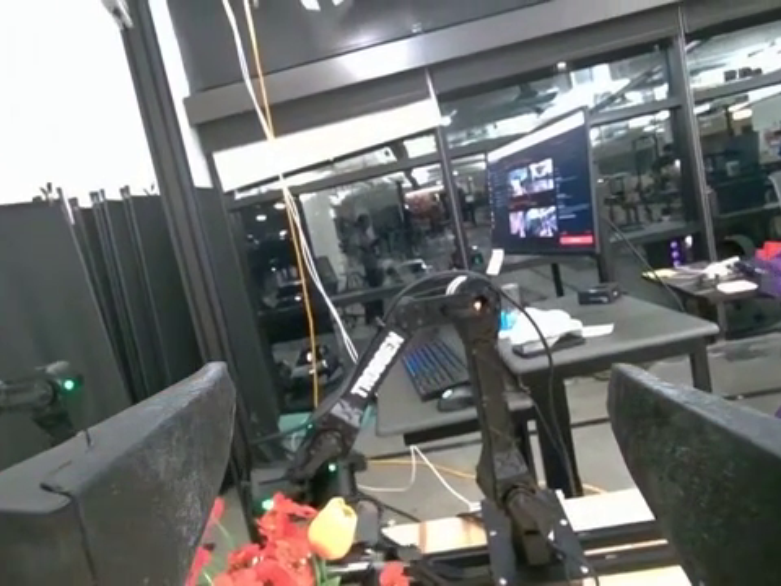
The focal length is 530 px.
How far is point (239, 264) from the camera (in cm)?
352.5
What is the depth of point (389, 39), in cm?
327.0
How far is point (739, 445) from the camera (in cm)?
7.2
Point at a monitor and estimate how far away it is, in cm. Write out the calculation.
Position in the image: (545, 183)
Edges: (537, 132), (546, 254)
Span in the image = sqrt((546 - 537)^2 + (254 - 132)^2) = 122 px
Physical span ≈ 30.2 cm
Depth = focal length * physical span / span in the image = 530 * 30.2 / 122 = 131.2 cm
